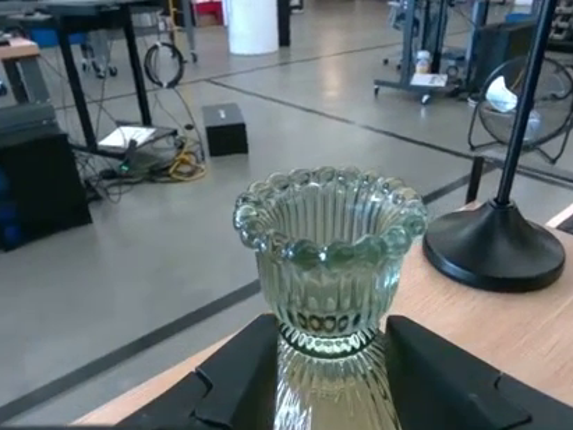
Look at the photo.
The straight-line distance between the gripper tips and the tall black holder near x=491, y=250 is 13.8cm.
